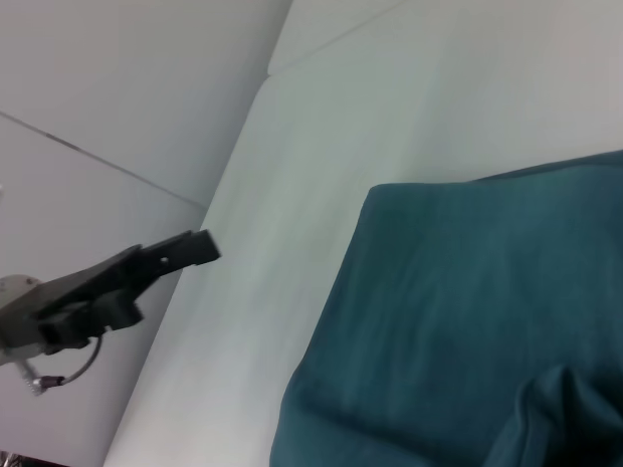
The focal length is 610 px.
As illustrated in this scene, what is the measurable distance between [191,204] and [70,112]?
0.687 feet

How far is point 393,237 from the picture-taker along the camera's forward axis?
42.7cm

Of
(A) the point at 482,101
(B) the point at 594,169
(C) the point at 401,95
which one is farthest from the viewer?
(C) the point at 401,95

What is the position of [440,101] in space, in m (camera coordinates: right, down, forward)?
(0.096, -0.098, 0.454)

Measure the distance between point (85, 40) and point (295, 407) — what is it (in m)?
0.628

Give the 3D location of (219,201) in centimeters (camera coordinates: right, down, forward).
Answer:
(-12.7, -4.4, 84.2)

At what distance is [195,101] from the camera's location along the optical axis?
3.012ft

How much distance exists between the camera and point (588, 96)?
0.329 meters

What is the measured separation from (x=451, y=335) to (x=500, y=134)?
131 mm

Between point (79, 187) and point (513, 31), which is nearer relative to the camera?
point (513, 31)

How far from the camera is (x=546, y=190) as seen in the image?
12.83 inches

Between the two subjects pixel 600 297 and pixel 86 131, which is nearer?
pixel 600 297

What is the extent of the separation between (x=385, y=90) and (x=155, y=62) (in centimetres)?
46.8

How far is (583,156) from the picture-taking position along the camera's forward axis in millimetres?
316

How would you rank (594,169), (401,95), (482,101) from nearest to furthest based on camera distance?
(594,169)
(482,101)
(401,95)

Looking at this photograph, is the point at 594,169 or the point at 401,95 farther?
the point at 401,95

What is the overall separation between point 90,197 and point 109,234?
5.9 centimetres

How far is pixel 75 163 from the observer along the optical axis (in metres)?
0.855

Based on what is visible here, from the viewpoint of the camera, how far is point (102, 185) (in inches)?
34.46

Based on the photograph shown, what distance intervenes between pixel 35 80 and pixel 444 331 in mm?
695

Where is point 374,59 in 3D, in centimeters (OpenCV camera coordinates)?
(6.0, -16.6, 58.4)

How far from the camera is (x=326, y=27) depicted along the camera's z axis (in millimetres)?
738

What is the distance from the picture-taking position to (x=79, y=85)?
844 mm
